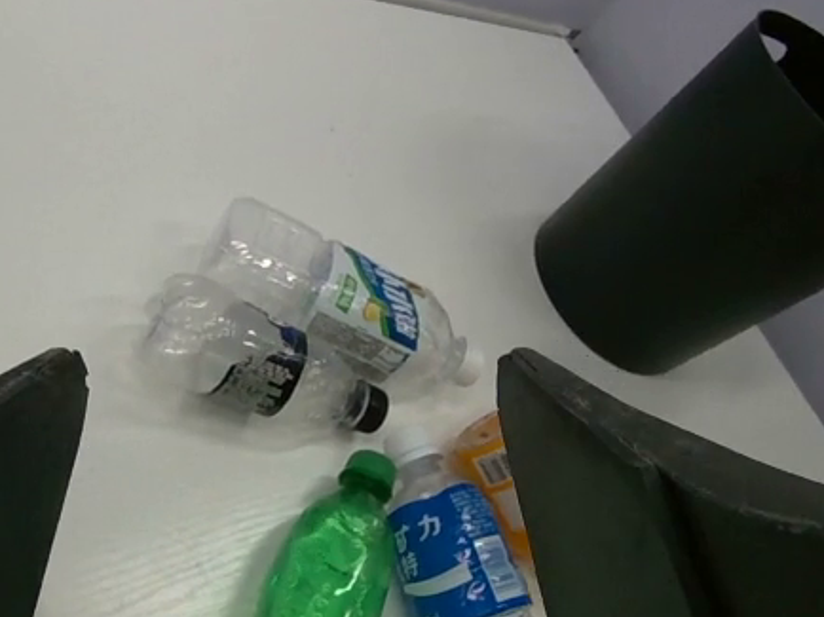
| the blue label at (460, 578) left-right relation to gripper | right |
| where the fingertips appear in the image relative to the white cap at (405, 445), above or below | above |
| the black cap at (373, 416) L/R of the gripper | right |
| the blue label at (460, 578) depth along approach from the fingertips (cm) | 3.7 |
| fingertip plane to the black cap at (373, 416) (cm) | 13.5 |
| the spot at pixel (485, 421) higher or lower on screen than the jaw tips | lower |
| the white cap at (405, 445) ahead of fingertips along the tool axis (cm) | 11.6 |
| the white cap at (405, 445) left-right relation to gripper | right |
